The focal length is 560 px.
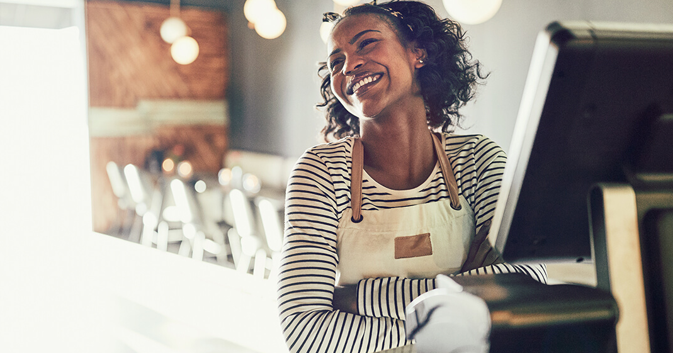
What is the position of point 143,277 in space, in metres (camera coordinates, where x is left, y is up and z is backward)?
(1.83, -0.95, -5.32)

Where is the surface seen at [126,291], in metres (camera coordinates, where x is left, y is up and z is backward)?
(1.81, -0.99, -4.84)

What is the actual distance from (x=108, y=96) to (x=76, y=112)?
997 mm

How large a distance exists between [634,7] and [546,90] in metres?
3.50

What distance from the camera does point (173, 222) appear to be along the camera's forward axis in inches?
271

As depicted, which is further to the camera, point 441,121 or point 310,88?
point 310,88

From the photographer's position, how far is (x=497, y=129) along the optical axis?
437 centimetres

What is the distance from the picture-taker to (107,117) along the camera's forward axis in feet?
23.8

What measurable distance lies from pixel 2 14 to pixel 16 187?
8.70ft

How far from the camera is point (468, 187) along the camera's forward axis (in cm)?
128

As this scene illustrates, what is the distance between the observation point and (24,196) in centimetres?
889

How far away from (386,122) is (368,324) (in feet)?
1.48

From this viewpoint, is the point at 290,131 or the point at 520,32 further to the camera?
the point at 290,131

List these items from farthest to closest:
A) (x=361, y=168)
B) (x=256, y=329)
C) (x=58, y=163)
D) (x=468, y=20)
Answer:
(x=58, y=163) > (x=256, y=329) > (x=468, y=20) > (x=361, y=168)

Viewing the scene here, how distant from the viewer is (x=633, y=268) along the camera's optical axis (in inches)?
25.9

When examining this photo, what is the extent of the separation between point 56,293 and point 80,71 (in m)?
3.56

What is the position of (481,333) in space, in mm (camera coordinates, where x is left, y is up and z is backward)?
(-163, -177, -628)

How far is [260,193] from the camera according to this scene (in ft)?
16.6

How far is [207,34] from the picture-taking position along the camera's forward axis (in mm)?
7808

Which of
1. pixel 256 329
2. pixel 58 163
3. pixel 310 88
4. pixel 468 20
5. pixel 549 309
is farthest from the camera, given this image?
pixel 58 163

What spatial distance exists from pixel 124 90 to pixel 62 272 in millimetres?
2783

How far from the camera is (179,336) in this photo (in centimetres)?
377

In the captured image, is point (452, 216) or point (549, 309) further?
point (452, 216)
